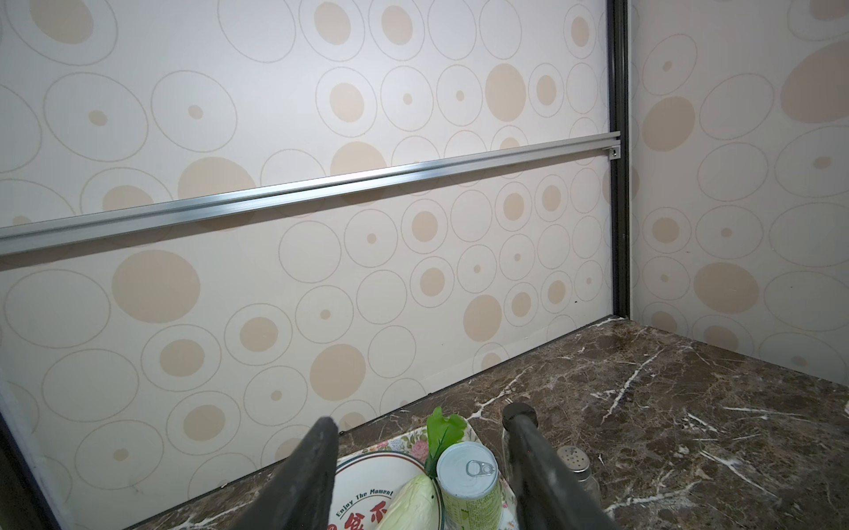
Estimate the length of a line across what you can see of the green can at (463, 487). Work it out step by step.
True size ~ 6.7 cm
Edge pixels: (442, 491), (499, 482)
Size in the image = sqrt((499 - 442)**2 + (491 - 482)**2) = 58 px
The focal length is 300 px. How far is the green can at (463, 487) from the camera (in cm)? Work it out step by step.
Distance from the camera = focal length * true size / size in the image = 300 * 6.7 / 58 = 34.7 cm
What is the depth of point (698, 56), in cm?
59.2
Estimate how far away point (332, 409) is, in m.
0.579
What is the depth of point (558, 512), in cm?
6.2
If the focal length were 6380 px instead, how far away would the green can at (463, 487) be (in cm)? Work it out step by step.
Distance from the camera = focal length * true size / size in the image = 6380 * 6.7 / 58 = 737.0 cm
